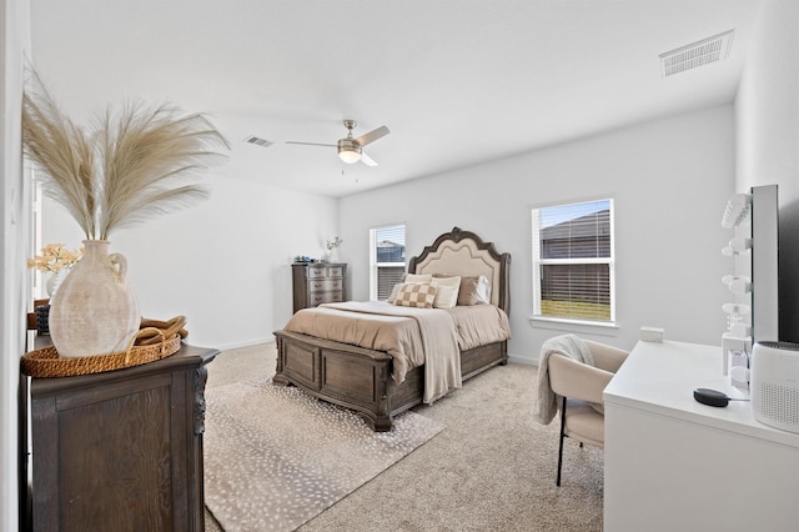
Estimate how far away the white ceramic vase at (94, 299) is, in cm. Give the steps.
Endpoints: (94, 239), (94, 356)
Actual span ≈ 32.8 cm
Span in pixels = 356 - 239 = 117 px
Focal length ≈ 340 px
Depth = focal length * actual span / span in pixels = 340 * 32.8 / 117 = 95.3 cm
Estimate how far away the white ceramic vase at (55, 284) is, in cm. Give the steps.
Endpoints: (70, 267), (49, 298)
Actual span ≈ 19.5 cm
Span in pixels = sqrt((70 - 49)^2 + (298 - 267)^2) = 37 px
Depth = focal length * actual span / span in pixels = 340 * 19.5 / 37 = 179.2 cm
